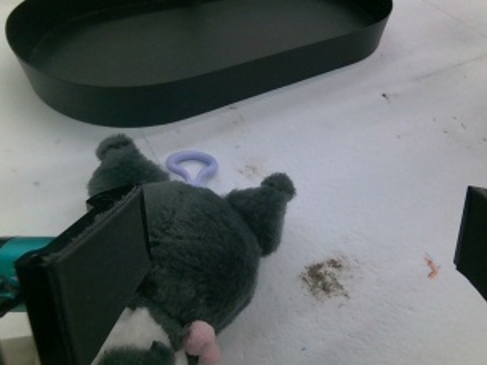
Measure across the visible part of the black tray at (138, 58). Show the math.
Actual span ≈ 25.0 cm
Opposite edges: (20, 58), (362, 58)
Span in pixels = 362 − 20 = 342 px
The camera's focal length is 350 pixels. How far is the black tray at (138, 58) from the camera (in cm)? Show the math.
Depth = focal length × actual span ÷ span in pixels = 350 × 25.0 ÷ 342 = 25.6 cm
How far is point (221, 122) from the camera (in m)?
0.23
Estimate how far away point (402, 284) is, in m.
0.17
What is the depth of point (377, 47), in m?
0.30
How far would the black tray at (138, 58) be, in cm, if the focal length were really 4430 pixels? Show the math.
Depth = focal length × actual span ÷ span in pixels = 4430 × 25.0 ÷ 342 = 323.8 cm
